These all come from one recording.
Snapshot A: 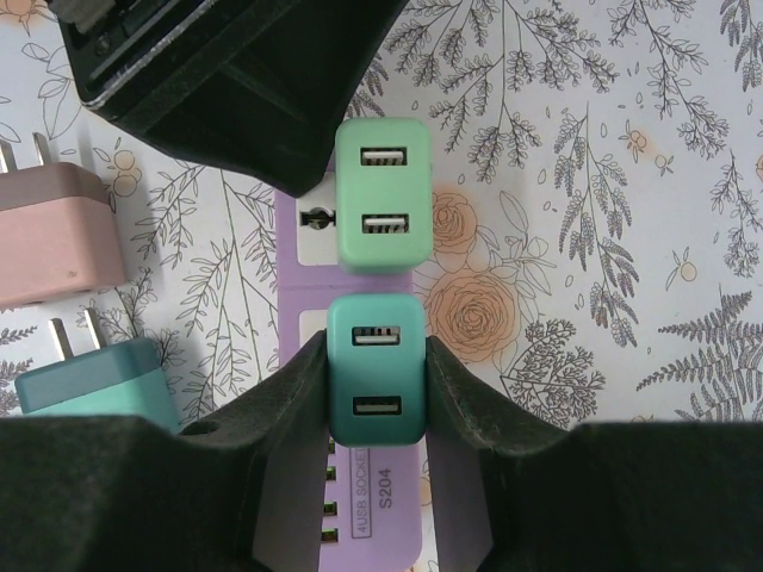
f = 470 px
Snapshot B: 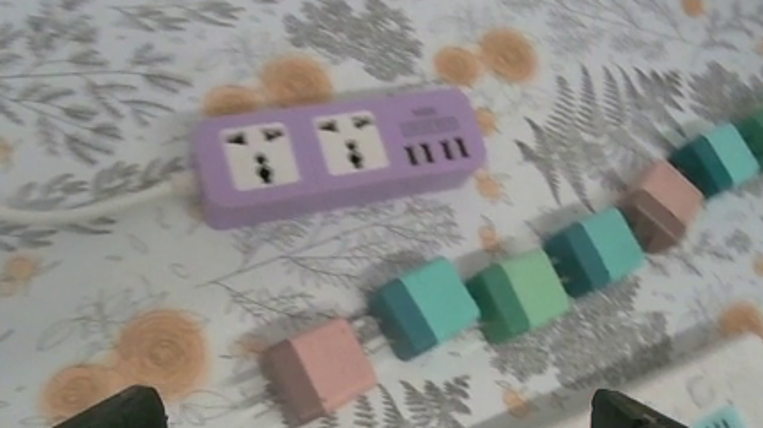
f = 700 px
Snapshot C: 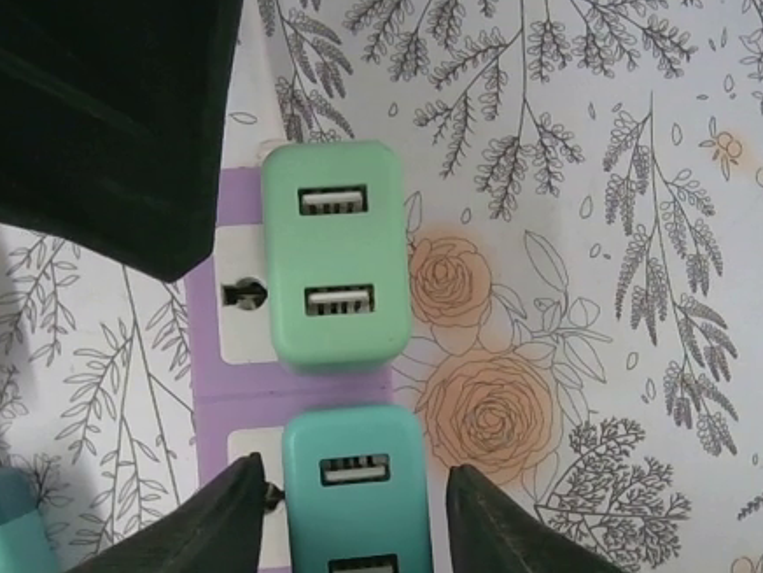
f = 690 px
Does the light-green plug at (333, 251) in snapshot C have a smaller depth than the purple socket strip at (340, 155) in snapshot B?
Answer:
yes
